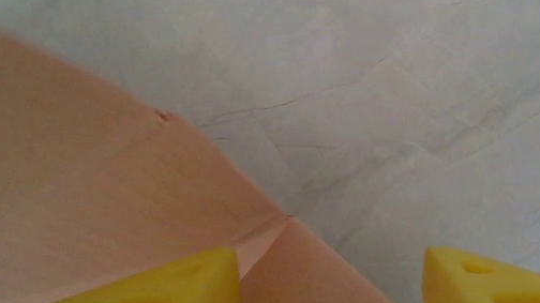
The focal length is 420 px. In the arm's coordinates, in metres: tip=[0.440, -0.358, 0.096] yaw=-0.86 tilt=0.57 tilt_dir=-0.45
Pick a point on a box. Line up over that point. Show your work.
Box: pixel (110, 188)
Where the gripper would land: (233, 170)
Gap right in the image: about -0.039 m
Gap up in the image: about 0.003 m
Image right, in the arm's axes = (cos(yaw), sin(yaw)) = (cos(-0.86), sin(-0.86)) = (0.652, -0.758)
Image up, in the arm's axes = (-sin(yaw), cos(yaw)) = (0.758, 0.652)
Move = gap right * image right + gap up * image up = -0.039 * (0.652, -0.758) + 0.003 * (0.758, 0.652) = (-0.023, 0.032) m
New position = tip + move = (0.440, -0.358) + (-0.023, 0.032) = (0.417, -0.326) m
Distance to move = sqrt((-0.023)^2 + 0.032^2) = 0.039 m
Lined up before moving (within 0.02 m)? 0.039 >= 0.02, so no
